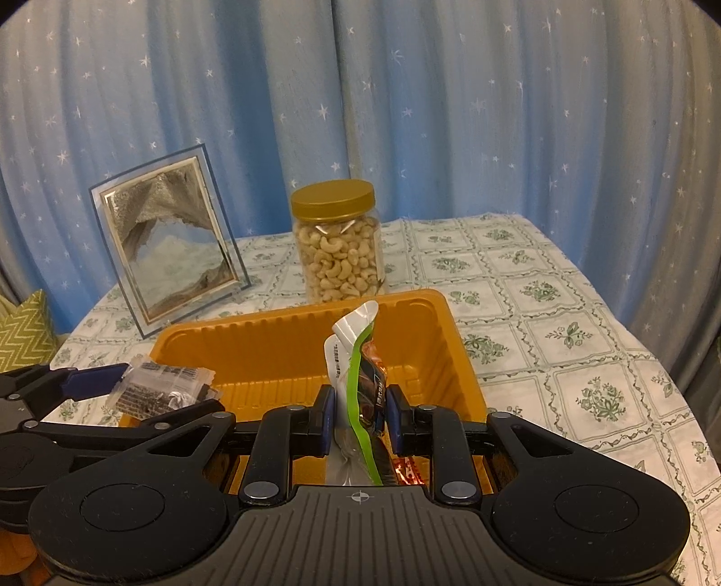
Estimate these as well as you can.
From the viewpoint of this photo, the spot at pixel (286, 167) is fifty-seven centimetres away.
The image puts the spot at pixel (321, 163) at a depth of fifty-seven centimetres.
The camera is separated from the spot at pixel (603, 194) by sixty centimetres.
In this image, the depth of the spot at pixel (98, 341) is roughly forty-one centimetres.
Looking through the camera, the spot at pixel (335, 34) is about forty-four centimetres away.
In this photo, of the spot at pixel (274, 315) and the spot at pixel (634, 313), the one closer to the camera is the spot at pixel (274, 315).
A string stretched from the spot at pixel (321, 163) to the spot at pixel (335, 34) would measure twenty-five centimetres.
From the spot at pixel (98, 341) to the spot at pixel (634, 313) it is one hundred forty-two centimetres.
